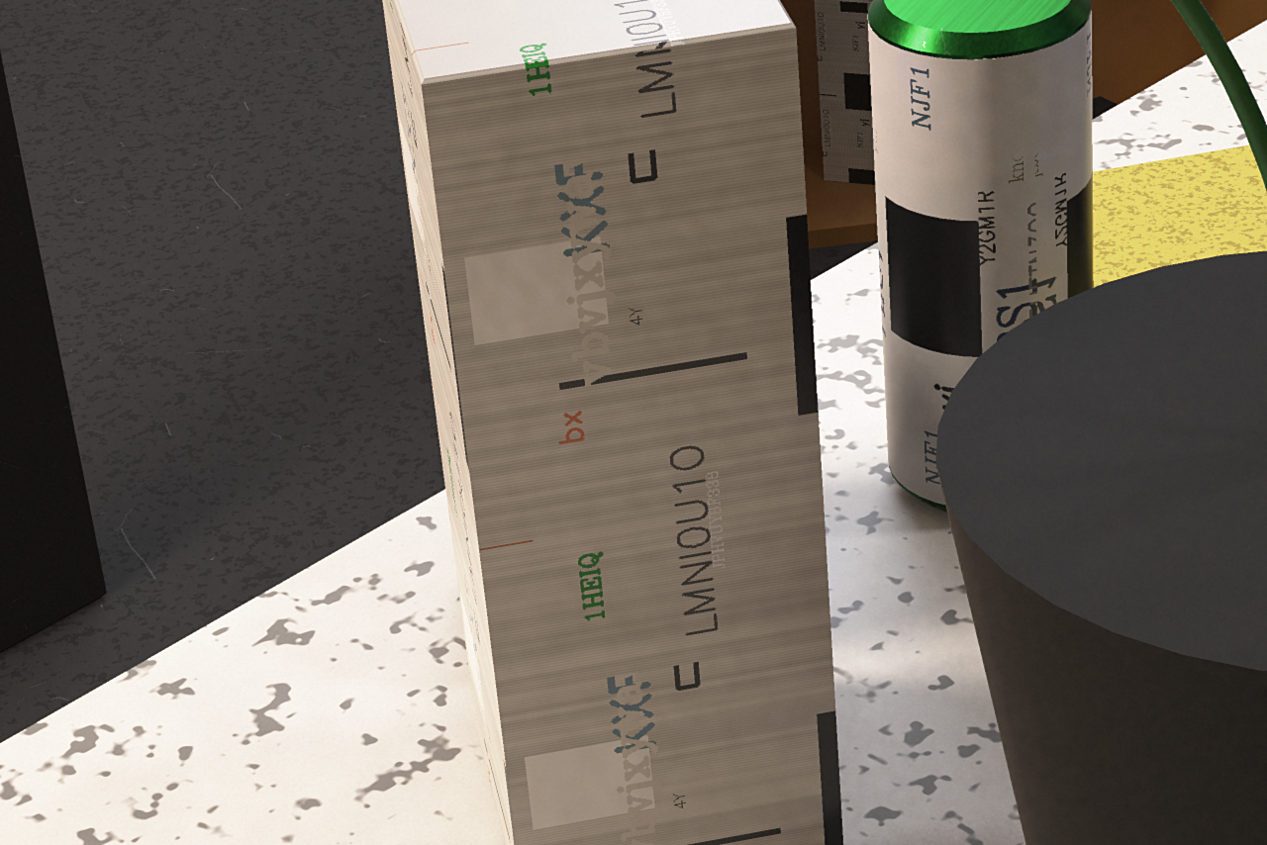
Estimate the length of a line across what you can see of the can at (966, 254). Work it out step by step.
True span ≈ 5.2 cm
Endpoints: (879, 256), (1093, 253)
Apparent span = √((1093 − 879)² + (256 − 253)²) = 214 px
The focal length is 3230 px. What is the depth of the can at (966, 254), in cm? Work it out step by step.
Distance = focal length × true span / apparent span = 3230 × 5.2 / 214 = 78.5 cm
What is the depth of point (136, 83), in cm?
297.0
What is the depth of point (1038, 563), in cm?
55.8
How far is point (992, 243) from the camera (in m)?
0.77
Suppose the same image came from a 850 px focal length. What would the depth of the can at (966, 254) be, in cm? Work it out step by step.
Distance = focal length × true span / apparent span = 850 × 5.2 / 214 = 20.7 cm
